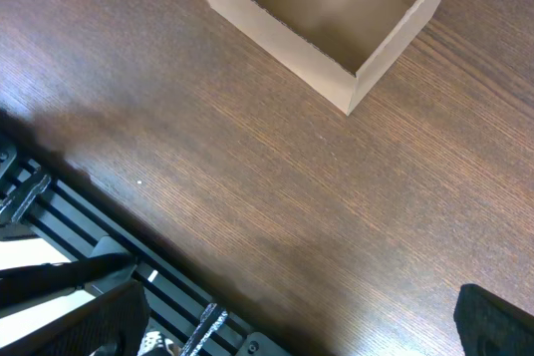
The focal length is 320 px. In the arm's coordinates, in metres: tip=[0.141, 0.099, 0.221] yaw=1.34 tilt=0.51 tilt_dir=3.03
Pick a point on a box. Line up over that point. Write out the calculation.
Box: at (338, 40)
Where the gripper would land: (319, 230)
Offset right in the image ≈ 0.020 m
Offset up in the image ≈ 0.198 m
Image right, in the arm's axes = (cos(yaw), sin(yaw)) = (cos(1.34), sin(1.34)) = (0.229, 0.973)
Image up, in the arm's axes = (-sin(yaw), cos(yaw)) = (-0.973, 0.229)
Move = offset right · image right + offset up · image up = 0.020 · (0.229, 0.973) + 0.198 · (-0.973, 0.229) = (-0.188, 0.065) m
Target = tip + move = (0.141, 0.099) + (-0.188, 0.065) = (-0.047, 0.164) m
Distance to move = √((-0.188)² + 0.065²) = 0.199 m
Already lined up (within 0.02 m)? 0.199 ≥ 0.02, so no
